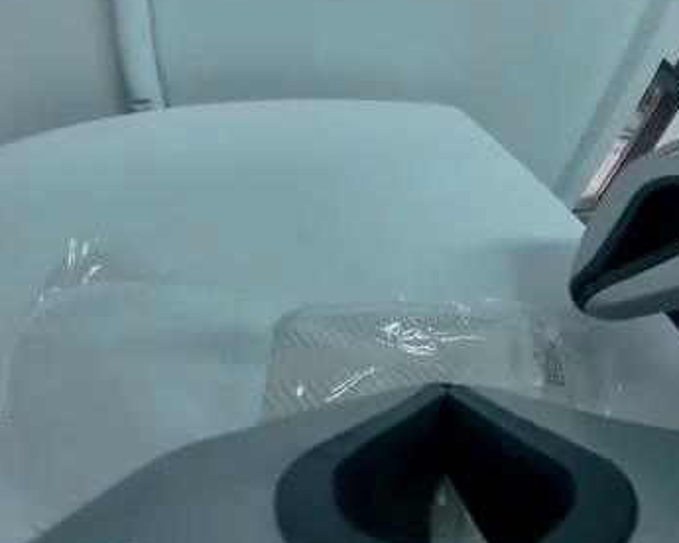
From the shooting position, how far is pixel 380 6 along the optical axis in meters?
0.308

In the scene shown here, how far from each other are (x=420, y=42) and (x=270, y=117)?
0.249m

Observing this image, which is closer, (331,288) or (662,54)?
(331,288)

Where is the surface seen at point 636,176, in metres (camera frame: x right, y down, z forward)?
(0.165, -0.054, 0.108)

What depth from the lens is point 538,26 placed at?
0.322 meters

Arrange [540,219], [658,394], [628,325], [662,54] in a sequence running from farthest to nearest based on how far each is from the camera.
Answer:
[662,54], [540,219], [628,325], [658,394]

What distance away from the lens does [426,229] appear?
0.660ft

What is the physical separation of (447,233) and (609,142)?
27.75 inches

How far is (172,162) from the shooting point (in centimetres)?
24.2

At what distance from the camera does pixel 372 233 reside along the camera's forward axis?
197mm

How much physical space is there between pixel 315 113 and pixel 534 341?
31.2 centimetres

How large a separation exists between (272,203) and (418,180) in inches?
4.74

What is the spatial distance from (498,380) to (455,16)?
0.472 meters

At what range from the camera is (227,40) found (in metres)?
0.322

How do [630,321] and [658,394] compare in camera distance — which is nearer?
[658,394]

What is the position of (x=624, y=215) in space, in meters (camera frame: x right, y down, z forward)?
(0.148, -0.029, 0.107)

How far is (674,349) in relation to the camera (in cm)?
12.7

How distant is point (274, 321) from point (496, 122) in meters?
0.543

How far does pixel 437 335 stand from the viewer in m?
0.149

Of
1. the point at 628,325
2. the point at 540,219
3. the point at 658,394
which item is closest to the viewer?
the point at 658,394

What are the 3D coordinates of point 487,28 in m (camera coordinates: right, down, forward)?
(0.199, -0.378, 0.331)

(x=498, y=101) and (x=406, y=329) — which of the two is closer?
(x=406, y=329)

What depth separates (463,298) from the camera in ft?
0.538
